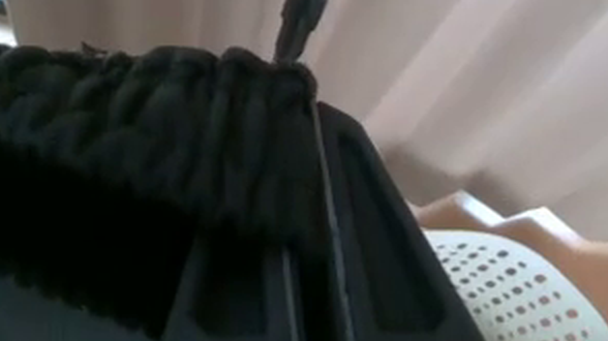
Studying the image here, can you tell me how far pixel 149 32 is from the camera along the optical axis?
3.485ft

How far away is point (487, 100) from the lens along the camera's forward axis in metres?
1.067

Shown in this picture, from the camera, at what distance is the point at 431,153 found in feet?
4.119

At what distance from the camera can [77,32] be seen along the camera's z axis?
111.2 centimetres

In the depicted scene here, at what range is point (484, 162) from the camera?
1242 millimetres

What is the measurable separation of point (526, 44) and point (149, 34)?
0.564 m

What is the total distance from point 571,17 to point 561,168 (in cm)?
43.9

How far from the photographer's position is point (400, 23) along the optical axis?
3.087 feet

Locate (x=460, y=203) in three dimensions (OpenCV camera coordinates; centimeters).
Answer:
(32.2, 6.7, 143.8)

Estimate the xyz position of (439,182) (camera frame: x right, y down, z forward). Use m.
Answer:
(0.255, 0.022, 1.312)

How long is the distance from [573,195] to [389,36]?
581mm

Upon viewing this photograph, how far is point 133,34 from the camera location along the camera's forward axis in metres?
1.052

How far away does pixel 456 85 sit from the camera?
1.084 m

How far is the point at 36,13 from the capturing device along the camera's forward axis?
104.2 centimetres

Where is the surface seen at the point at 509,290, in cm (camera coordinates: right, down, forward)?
(35.1, 20.5, 119.9)
